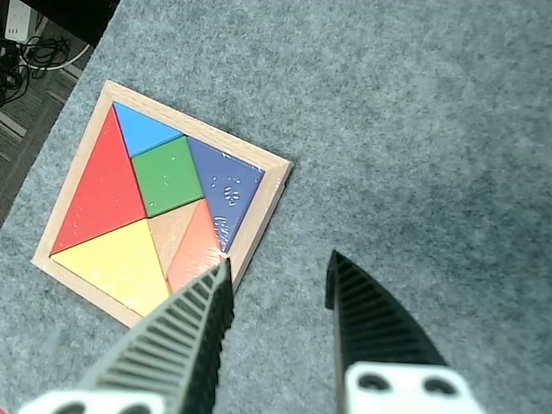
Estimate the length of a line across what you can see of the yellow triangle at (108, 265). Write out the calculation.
Actual size: about 4.0 cm
Endpoints: (98, 237), (124, 304)
Size in the image = sqrt((124 - 98)^2 + (304 - 237)^2) = 72 px
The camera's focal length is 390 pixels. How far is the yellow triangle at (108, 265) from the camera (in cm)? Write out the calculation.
Distance from the camera = focal length * actual size / size in the image = 390 * 4.0 / 72 = 21.7 cm
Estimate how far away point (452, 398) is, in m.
0.073
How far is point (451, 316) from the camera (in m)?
0.181
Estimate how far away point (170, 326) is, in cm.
9.4
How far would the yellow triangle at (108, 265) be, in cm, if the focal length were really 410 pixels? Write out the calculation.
Distance from the camera = focal length * actual size / size in the image = 410 * 4.0 / 72 = 22.8 cm
